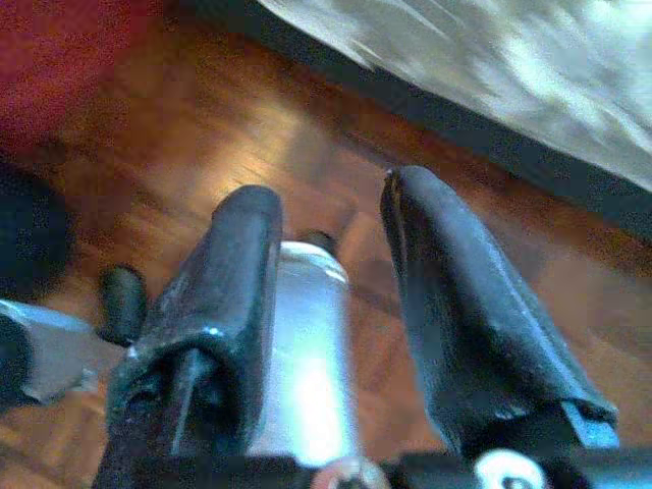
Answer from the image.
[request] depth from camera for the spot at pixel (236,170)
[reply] 65.3cm.
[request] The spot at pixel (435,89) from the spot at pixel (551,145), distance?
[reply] About 13.9cm apart.
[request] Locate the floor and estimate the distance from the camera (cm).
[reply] (255,132), 64.8cm
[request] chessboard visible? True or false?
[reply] false
